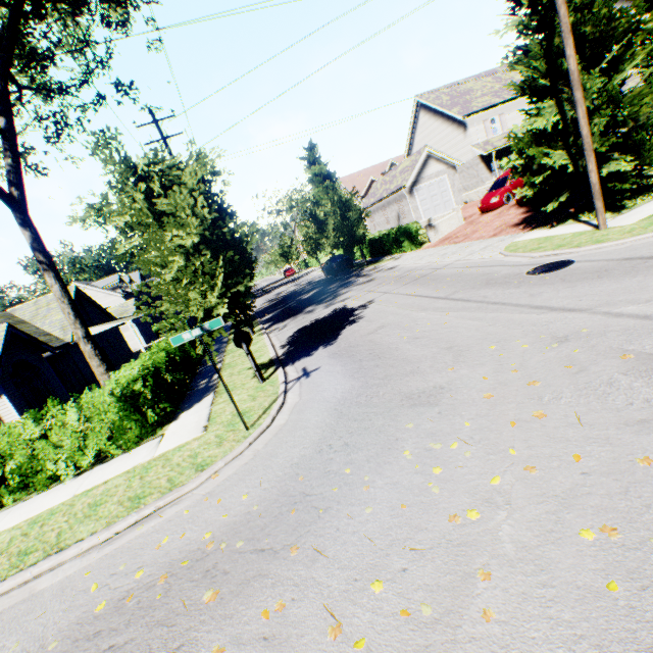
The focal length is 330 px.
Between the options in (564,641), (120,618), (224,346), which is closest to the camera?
(564,641)

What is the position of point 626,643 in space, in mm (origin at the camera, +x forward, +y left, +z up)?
(1974, -1816, -1915)

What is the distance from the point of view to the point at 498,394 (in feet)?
15.3

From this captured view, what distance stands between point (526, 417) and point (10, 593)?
302 inches

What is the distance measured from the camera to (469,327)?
287 inches

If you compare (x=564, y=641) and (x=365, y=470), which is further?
(x=365, y=470)

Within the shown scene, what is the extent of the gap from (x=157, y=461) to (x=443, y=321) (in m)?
7.24

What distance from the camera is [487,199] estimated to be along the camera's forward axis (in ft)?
71.1

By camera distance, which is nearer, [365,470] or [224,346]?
[365,470]

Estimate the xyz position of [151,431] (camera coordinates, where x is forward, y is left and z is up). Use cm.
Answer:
(912, 489, -292)

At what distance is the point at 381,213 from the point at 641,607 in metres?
34.9

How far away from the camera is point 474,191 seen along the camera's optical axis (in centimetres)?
2769

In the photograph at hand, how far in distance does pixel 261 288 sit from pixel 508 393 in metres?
60.1

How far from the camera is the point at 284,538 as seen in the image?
3734 millimetres

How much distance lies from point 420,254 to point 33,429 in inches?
774

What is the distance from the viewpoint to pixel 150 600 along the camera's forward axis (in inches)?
144

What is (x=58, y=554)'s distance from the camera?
503cm

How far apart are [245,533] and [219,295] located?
5049 millimetres

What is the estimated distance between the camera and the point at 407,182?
2731 cm

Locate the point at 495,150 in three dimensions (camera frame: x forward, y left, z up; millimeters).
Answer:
(28047, -14505, 15119)

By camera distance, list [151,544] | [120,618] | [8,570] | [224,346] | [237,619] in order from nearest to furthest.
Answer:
[237,619], [120,618], [151,544], [8,570], [224,346]

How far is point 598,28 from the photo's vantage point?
10406mm

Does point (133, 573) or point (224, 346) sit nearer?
point (133, 573)
